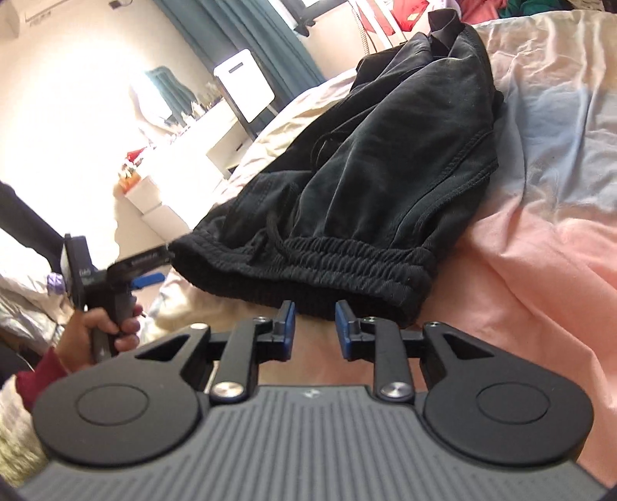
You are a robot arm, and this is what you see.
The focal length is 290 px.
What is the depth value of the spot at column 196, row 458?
3.8 centimetres
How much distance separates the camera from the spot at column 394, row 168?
26.0 centimetres
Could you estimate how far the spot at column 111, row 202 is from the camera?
129.1 centimetres
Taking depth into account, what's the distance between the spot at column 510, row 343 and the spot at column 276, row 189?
32.1 centimetres
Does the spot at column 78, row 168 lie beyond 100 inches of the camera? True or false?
False
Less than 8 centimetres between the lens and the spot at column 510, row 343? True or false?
False
